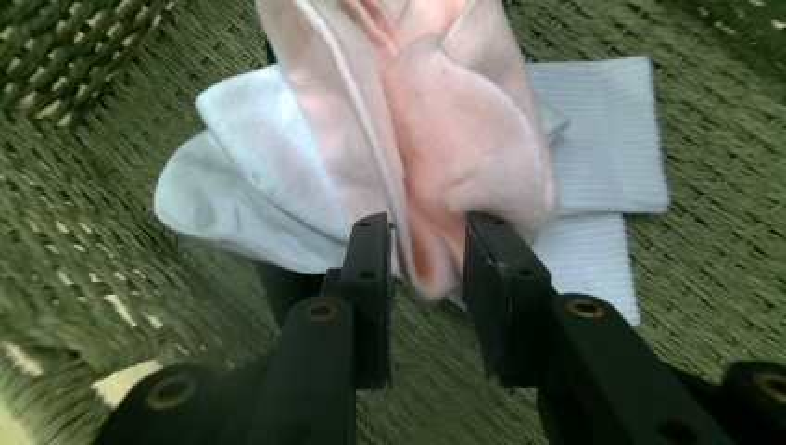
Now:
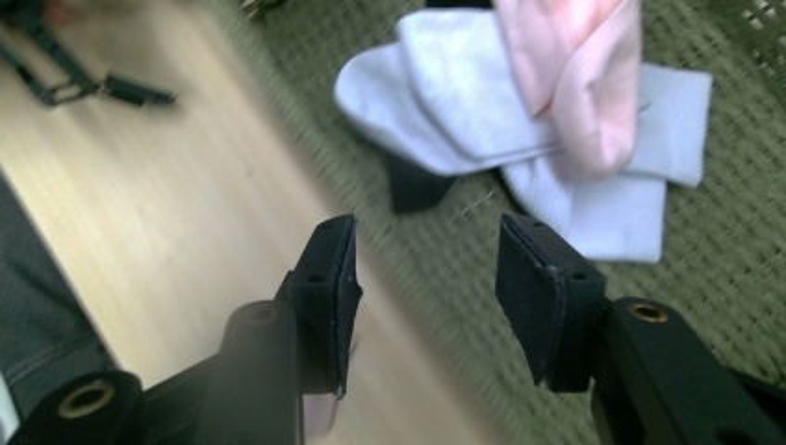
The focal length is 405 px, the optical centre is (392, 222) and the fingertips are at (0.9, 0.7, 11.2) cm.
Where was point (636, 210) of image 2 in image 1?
[592, 260]
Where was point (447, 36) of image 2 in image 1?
[272, 100]
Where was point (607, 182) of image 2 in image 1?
[547, 233]
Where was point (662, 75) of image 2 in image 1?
[582, 72]
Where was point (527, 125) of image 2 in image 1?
[405, 190]
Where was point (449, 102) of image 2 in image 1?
[294, 188]
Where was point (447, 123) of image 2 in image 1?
[301, 212]
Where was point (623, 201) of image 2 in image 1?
[573, 252]
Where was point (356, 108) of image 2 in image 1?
[189, 217]
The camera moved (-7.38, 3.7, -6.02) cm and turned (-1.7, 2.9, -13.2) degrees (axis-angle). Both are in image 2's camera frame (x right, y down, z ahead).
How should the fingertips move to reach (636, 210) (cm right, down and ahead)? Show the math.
Match in image 1: (592, 260)
Lens distortion: small
With the camera's turn undone = (592, 260) rotated by (1.7, -2.9, 13.2) degrees = (554, 288)
Shift in x = 554 - 636 = -82 px
Pixels from centre = 554 - 392 = 162 px
Depth = (focal length * move right - pixels from centre * move ahead) / shift = (405 * (-7.38) - 162 * (-6.02)) / (-82) = (-2988.9 - (-975.24)) / (-82) = -2013.66 / (-82) = 24.6 cm
Right of the camera ≈ 15.0 cm
Down from the camera ≈ -0.7 cm
Offset = (right, down, depth) - fingertips = (15.0, -0.7, 24.6) - (0.9, 0.7, 11.2) = (14.1, -1.4, 13.4) cm
Between the fingers? no
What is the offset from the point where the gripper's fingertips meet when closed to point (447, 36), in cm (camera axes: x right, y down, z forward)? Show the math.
Match in image 1: (272, 100)
Lens distortion: small
With the camera's turn undone = (272, 100) rotated by (1.7, -2.9, 13.2) degrees = (282, 58)
Shift in x = 282 - 447 = -165 px
Pixels from centre = 282 - 392 = -110 px
Depth = (focal length * move right - pixels from centre * move ahead) / shift = (405 * (-7.38) - (-110) * (-6.02)) / (-165) = (-2988.9 - 662.2) / (-165) = -3651.1 / (-165) = 22.1 cm
Right of the camera = (x - centre x) * depth / focal length = (447 - 392) * 22.1 / 405 = 3.0 cm
Down from the camera = (y - centre y) * depth / focal length = (36 - 222) * 22.1 / 405 = -10.1 cm
Offset = (right, down, depth) - fingertips = (3.0, -10.1, 22.1) - (0.9, 0.7, 11.2) = (2.1, -10.8, 10.9) cm
Between the fingers? no
